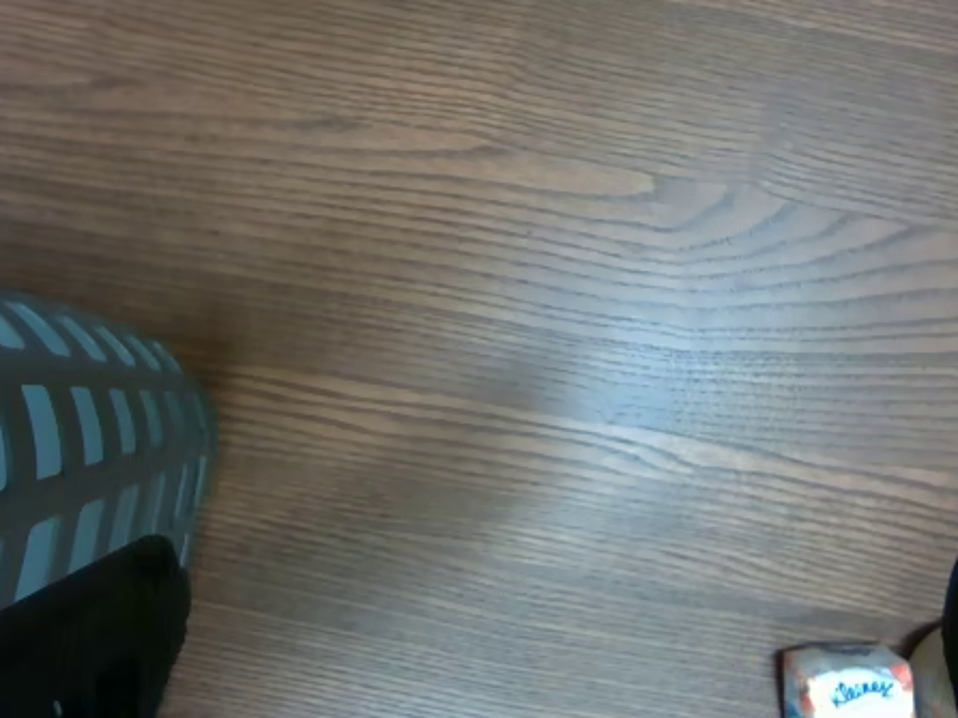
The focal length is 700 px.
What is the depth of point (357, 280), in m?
0.33
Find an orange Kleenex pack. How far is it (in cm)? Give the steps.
Pixel: (847, 684)
Endpoints: (778, 680), (913, 680)
Apparent size = 913 − 778 = 135 px
Physical size ≈ 5.8 cm
Distance = focal length × physical size / apparent size = 700 × 5.8 / 135 = 30.1 cm
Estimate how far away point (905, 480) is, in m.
0.34
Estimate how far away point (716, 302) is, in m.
0.34
